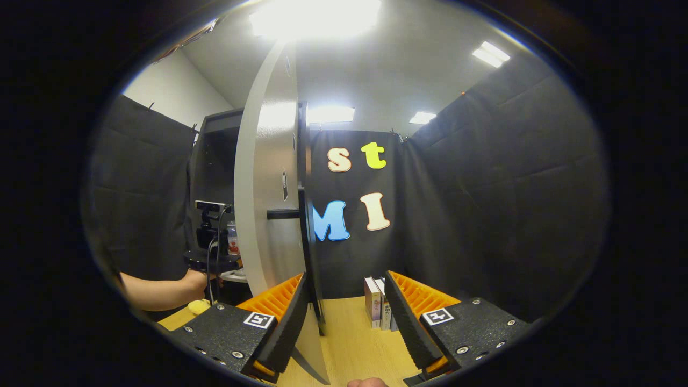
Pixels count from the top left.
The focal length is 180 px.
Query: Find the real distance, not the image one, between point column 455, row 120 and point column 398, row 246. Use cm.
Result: 102.0 cm
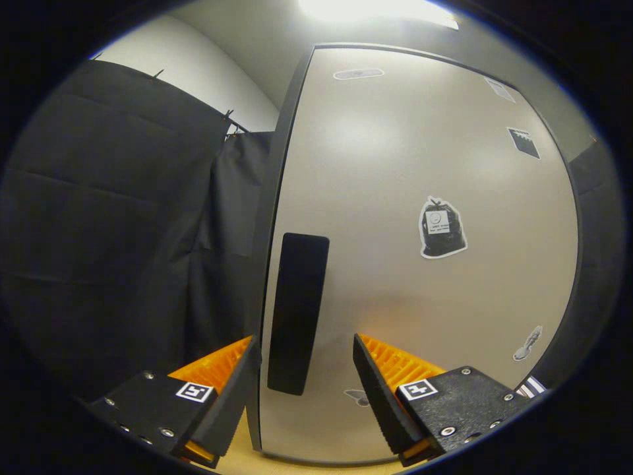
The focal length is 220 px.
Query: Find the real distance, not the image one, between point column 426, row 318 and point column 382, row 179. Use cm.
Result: 13.4 cm
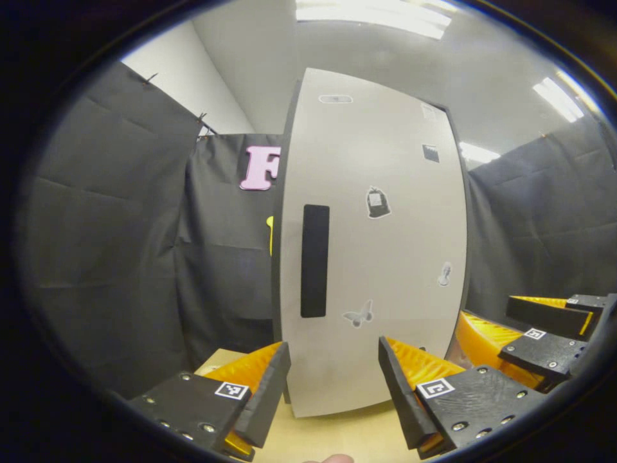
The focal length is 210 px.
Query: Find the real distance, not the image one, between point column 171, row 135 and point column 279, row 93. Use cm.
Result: 184.6 cm
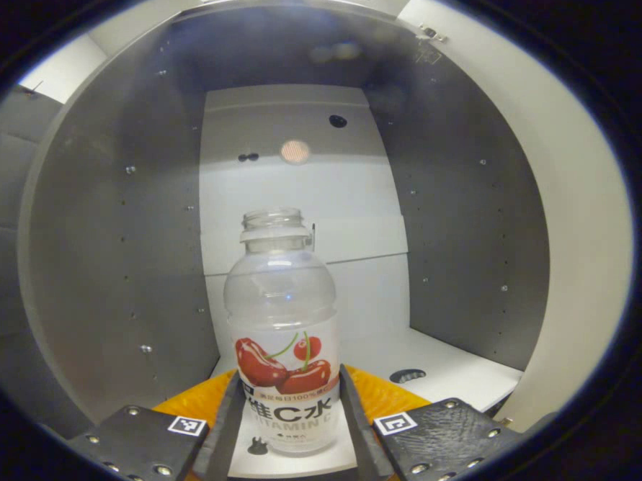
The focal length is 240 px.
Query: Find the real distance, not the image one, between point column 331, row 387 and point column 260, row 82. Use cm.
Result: 61.1 cm
